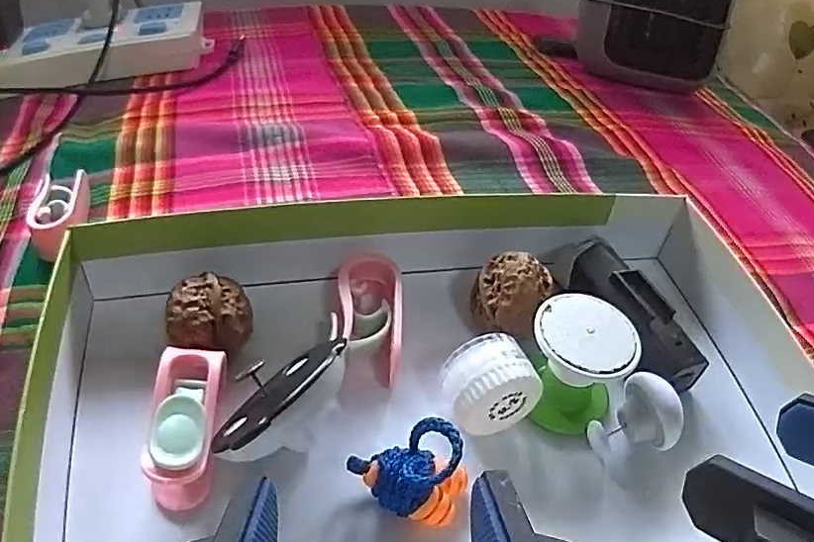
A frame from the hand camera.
the white cap seen at (490, 382) width estimate = 2.5 cm
